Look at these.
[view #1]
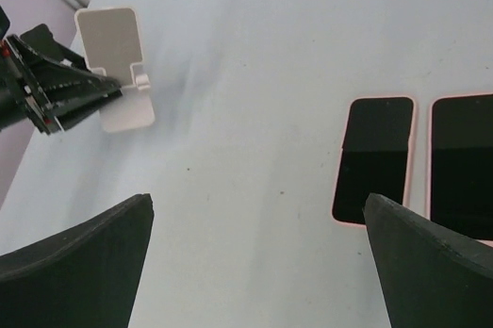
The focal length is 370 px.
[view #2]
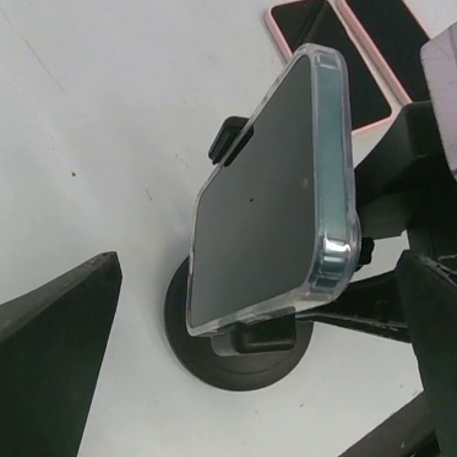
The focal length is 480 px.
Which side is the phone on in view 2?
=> right
